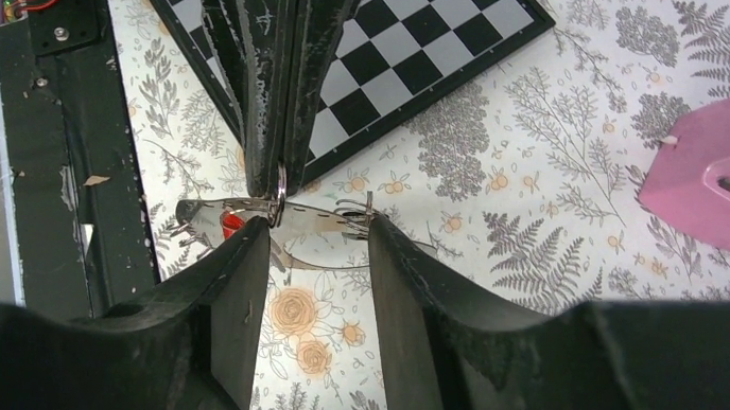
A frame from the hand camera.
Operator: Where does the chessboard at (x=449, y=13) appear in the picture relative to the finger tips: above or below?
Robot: above
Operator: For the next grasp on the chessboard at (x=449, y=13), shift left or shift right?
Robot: right
